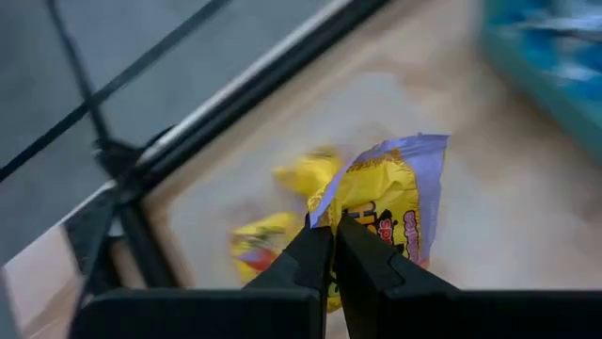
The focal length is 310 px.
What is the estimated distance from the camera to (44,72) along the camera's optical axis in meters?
1.611

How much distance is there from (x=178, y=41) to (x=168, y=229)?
1.378m

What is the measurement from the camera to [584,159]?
0.220m

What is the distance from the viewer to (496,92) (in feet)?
0.802

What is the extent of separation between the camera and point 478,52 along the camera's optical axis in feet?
0.834

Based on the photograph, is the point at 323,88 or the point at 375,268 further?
the point at 323,88

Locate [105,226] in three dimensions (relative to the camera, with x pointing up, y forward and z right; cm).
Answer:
(-5.1, 28.4, -18.6)

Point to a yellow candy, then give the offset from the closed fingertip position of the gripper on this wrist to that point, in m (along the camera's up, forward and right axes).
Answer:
(386, 197), offset (0.010, -0.004, 0.018)

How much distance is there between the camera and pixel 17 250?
1.410 meters

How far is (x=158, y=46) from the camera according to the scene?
1438 millimetres

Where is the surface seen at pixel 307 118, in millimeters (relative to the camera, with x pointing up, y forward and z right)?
(50, 282, 3)

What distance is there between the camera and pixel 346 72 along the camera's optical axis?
281 mm

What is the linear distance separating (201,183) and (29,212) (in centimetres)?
167.2

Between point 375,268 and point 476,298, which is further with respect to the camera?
point 375,268

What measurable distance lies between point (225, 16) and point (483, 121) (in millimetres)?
1406

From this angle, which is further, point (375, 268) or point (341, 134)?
point (341, 134)

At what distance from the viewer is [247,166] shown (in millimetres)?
288

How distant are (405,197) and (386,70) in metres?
0.197
